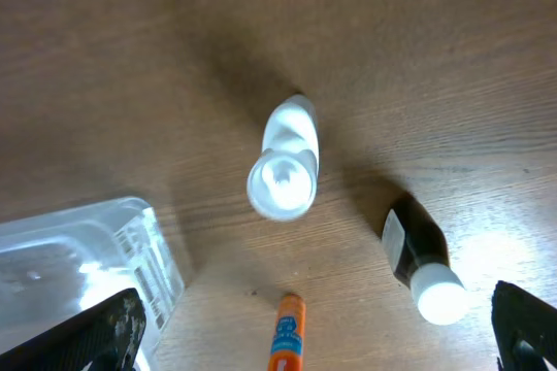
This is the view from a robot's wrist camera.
Which direction and how far sideways to align the fingertips with the white bottle at (285, 169)?
9 millimetres to the left.
Which direction and how far sideways to align the fingertips with the dark bottle at (414, 241)?
75 millimetres to the right.
Range to the white bottle at (285, 169)?
145 millimetres.
